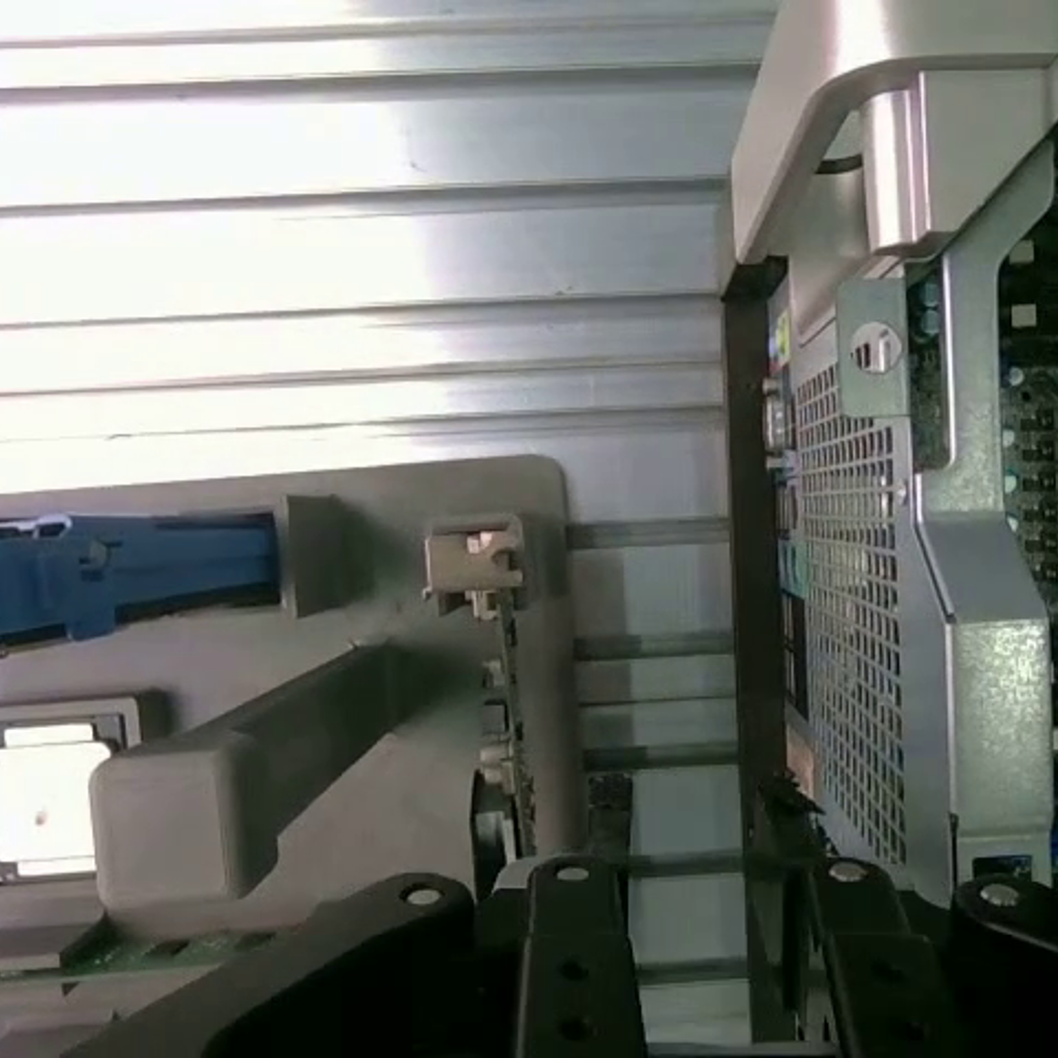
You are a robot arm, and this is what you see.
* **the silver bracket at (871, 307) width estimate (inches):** 0.5
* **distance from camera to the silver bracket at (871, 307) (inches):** 6.0
